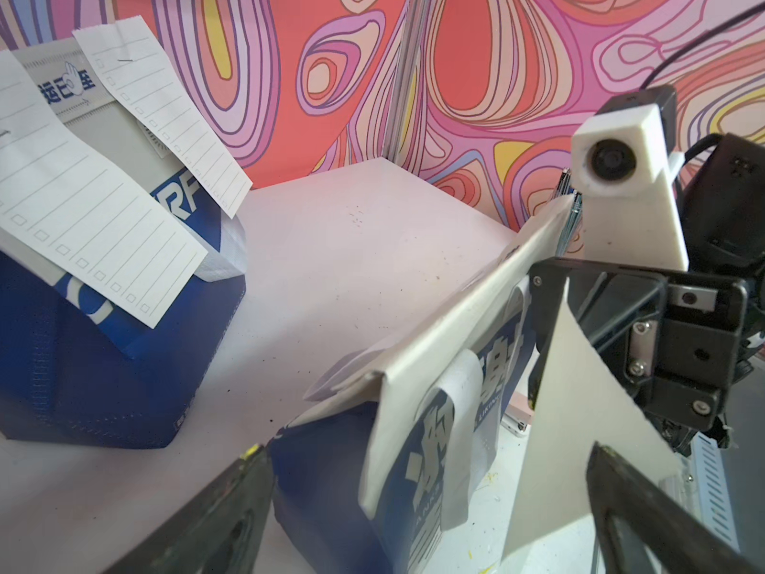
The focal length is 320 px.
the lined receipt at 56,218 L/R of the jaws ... left
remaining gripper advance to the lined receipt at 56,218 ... 106 mm
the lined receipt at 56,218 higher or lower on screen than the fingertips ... higher
